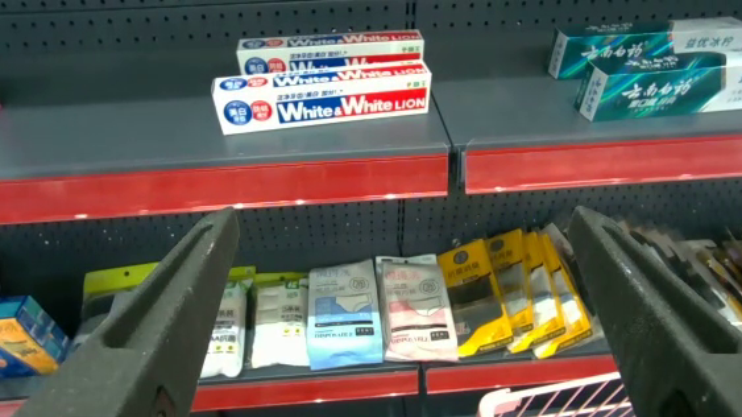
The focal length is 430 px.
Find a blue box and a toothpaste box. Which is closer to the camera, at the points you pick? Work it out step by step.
Blue box: pixel (7, 341), depth ≈ 64.3 cm
Toothpaste box: pixel (318, 52), depth ≈ 47.9 cm
Compare the depths: 47.9 < 64.3
Closer to the camera: toothpaste box
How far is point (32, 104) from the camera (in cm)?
48.6
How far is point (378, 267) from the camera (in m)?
0.80
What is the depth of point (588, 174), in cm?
40.6
